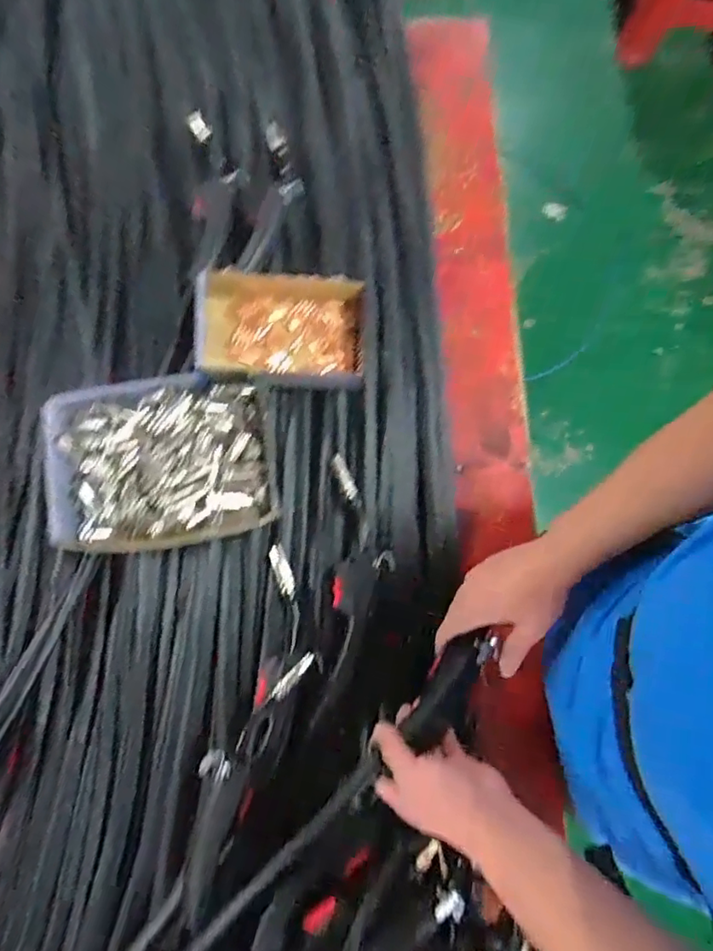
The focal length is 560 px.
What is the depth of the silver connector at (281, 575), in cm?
65.5
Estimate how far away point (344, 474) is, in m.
0.670
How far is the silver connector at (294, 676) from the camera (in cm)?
59.4
